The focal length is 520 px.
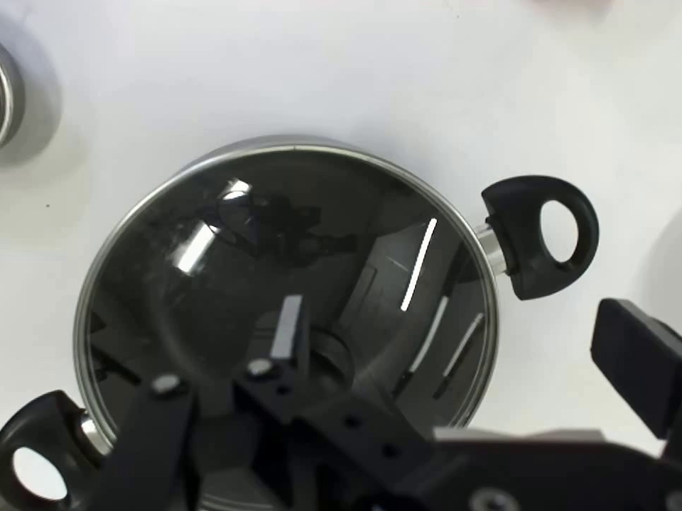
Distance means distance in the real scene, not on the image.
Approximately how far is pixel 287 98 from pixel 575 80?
21.9 centimetres

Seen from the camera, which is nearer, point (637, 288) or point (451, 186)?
point (451, 186)

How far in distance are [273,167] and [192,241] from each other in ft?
0.218

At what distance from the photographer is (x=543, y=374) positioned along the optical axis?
18.18 inches

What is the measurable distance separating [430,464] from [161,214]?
242mm

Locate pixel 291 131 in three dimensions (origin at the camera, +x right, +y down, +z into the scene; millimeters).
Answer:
(-36, -90, 381)

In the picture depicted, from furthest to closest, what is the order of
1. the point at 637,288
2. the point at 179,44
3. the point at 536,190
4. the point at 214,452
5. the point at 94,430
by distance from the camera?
1. the point at 637,288
2. the point at 179,44
3. the point at 94,430
4. the point at 536,190
5. the point at 214,452

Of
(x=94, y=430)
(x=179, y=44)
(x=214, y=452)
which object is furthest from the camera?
(x=179, y=44)

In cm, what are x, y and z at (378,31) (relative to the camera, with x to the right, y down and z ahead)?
(2.6, -15.8, 36.8)

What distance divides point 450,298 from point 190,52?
0.239 m

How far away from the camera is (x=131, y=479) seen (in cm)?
8.4

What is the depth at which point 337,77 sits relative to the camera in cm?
37.4

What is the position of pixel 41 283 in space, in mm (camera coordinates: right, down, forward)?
(-222, 21, 392)

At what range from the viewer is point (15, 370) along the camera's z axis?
412 mm

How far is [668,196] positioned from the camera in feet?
1.384

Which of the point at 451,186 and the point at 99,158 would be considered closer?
the point at 99,158

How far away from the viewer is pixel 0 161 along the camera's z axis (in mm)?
360

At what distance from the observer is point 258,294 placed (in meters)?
0.343

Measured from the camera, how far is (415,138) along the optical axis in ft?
1.300

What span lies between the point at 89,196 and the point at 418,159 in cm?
24.2

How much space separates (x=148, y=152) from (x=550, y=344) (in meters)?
0.363

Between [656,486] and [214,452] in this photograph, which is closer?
[656,486]

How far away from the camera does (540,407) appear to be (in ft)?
1.549
